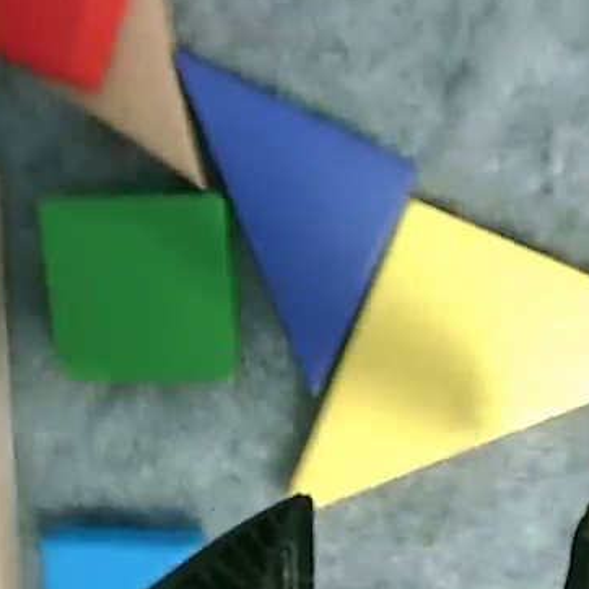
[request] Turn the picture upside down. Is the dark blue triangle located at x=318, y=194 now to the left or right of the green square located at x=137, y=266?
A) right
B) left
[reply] B)
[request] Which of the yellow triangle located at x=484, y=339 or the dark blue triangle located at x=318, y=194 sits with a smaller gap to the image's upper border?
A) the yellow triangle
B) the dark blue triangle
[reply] B)
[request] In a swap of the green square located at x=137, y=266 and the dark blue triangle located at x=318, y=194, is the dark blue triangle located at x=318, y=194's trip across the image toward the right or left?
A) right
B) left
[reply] B)
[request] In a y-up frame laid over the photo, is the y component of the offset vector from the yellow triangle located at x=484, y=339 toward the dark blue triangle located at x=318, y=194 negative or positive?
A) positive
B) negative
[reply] A)
